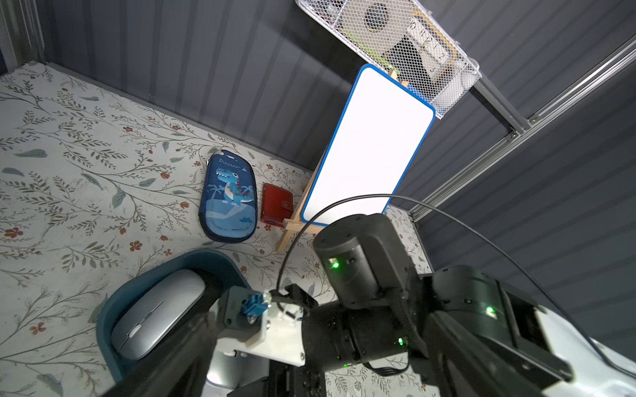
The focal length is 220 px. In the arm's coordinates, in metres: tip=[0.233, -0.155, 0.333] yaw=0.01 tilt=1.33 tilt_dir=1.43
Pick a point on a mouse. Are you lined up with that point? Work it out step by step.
Mouse: at (166, 302)
Going straight down, the gripper lands: below the picture
Offset right in the picture ≈ -0.072 m
Offset up in the picture ≈ 0.091 m
Picture right, in the arm's axes = (cos(yaw), sin(yaw)) = (cos(0.01), sin(0.01)) = (1.000, 0.010)
Picture up, in the arm's axes = (-sin(yaw), cos(yaw)) = (-0.010, 1.000)
Move = offset right · picture right + offset up · picture up = -0.072 · (1.000, 0.010) + 0.091 · (-0.010, 1.000) = (-0.073, 0.090) m
Target = tip + move = (0.233, -0.155) + (-0.073, 0.090) = (0.160, -0.065) m
Distance to move = √((-0.073)² + 0.090²) = 0.116 m
Lined up (within 0.02 m)? 0.116 ≥ 0.02, so no
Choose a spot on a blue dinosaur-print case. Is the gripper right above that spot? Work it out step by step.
Blue dinosaur-print case: at (228, 208)
Going straight down, the gripper lands: below the picture
Offset right in the picture ≈ -0.041 m
Offset up in the picture ≈ 0.276 m
Picture right, in the arm's axes = (cos(yaw), sin(yaw)) = (cos(0.01), sin(0.01)) = (1.000, 0.010)
Picture up, in the arm's axes = (-sin(yaw), cos(yaw)) = (-0.010, 1.000)
Move = offset right · picture right + offset up · picture up = -0.041 · (1.000, 0.010) + 0.276 · (-0.010, 1.000) = (-0.044, 0.276) m
Target = tip + move = (0.233, -0.155) + (-0.044, 0.276) = (0.189, 0.121) m
Distance to move = √((-0.044)² + 0.276²) = 0.279 m
Lined up (within 0.02 m)? 0.279 ≥ 0.02, so no
